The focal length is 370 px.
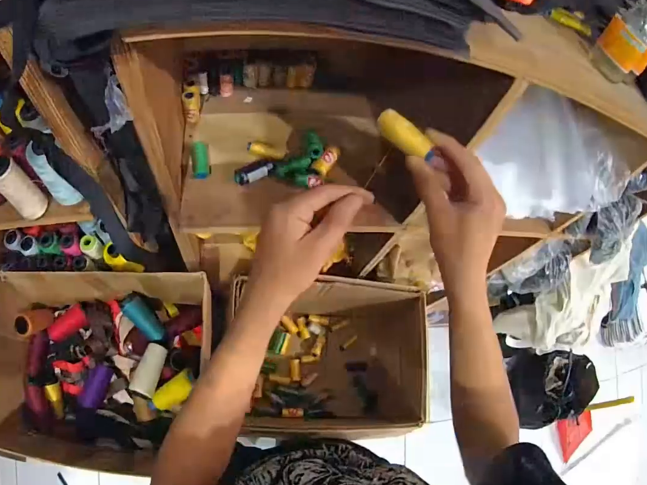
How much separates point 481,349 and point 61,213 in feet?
1.793

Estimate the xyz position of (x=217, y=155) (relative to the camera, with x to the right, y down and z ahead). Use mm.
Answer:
(-154, -132, 530)

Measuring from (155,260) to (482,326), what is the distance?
1.465 ft

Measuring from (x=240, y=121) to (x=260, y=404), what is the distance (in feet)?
2.067

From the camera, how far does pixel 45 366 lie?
61.2 centimetres

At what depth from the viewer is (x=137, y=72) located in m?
0.264

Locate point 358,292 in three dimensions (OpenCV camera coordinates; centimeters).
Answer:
(6.8, 9.4, 71.4)

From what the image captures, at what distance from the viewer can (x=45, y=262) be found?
580 millimetres

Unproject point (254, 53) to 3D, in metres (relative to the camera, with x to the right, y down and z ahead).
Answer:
(-0.095, -0.307, 0.542)

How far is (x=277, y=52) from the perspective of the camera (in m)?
0.543

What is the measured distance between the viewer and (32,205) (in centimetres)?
37.2

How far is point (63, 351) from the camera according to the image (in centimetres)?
64.2

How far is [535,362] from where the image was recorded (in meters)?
1.468

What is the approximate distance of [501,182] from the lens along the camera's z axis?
17.75 inches

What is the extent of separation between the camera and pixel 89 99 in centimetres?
27.9
